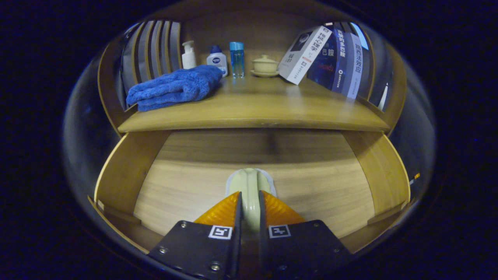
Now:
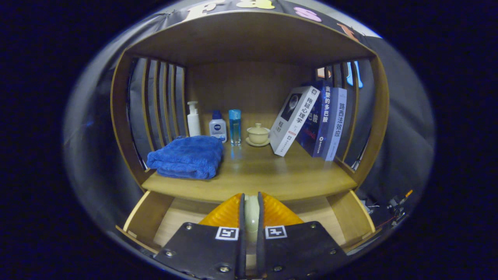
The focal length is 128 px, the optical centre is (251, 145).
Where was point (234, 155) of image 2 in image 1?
[236, 83]
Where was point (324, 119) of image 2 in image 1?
[341, 54]
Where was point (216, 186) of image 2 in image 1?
[208, 105]
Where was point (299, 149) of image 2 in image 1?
[315, 85]
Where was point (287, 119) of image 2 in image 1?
[298, 49]
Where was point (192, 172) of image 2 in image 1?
[176, 93]
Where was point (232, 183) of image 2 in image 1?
[231, 102]
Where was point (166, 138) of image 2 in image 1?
[155, 76]
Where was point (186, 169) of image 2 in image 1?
[169, 87]
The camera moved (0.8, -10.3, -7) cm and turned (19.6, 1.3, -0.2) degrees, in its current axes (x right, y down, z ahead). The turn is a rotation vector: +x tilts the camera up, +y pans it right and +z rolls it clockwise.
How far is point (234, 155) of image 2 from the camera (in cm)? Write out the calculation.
In image 1: (236, 83)
Lens distortion: too large to triangulate
Depth by eye ~ 37.7 cm
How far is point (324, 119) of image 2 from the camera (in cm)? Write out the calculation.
In image 1: (341, 54)
Lens distortion: too large to triangulate
Depth by eye ~ 31.4 cm
